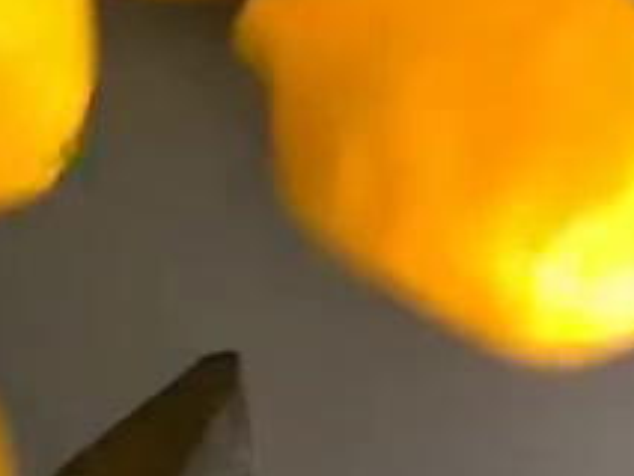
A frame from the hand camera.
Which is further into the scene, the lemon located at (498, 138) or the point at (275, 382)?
The point at (275, 382)
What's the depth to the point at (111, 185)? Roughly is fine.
Roughly 6 in
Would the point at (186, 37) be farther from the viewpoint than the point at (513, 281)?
Yes
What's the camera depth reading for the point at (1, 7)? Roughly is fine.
Roughly 4 in
